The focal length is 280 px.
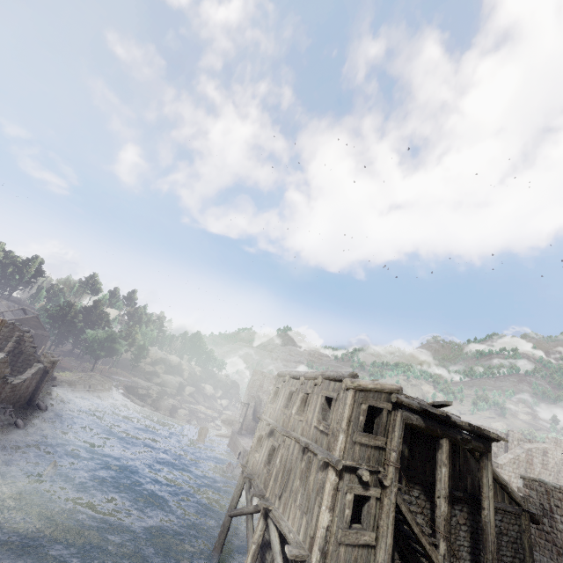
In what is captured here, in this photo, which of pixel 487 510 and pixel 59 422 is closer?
pixel 487 510

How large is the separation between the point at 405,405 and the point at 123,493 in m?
21.1

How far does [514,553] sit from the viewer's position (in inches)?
507

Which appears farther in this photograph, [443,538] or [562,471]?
[562,471]

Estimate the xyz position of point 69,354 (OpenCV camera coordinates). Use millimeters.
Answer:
(-59054, 20418, 78250)

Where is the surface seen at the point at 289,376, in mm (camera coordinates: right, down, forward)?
(491, 5553, 16531)

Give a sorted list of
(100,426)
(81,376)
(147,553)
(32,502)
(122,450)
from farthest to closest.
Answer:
1. (81,376)
2. (100,426)
3. (122,450)
4. (32,502)
5. (147,553)

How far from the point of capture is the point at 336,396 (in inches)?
426

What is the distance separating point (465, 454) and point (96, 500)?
2177cm

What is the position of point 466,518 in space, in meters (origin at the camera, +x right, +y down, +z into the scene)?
(8.35, 10.69, 12.70)

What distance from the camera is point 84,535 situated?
14.2 metres

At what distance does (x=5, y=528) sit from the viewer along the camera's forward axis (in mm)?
12969

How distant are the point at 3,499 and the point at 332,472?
58.9 feet

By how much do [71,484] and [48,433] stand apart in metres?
9.08

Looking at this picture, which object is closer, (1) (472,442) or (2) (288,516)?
(2) (288,516)

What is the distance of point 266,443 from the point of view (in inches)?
604

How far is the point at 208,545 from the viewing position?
54.2 ft

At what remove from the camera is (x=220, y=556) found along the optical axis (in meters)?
15.3

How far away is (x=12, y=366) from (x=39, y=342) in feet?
107

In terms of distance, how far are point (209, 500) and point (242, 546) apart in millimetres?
6319

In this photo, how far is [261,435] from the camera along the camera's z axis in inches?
663

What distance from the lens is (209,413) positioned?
65.2 meters

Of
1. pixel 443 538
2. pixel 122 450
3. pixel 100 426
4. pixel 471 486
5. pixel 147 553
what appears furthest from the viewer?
pixel 100 426
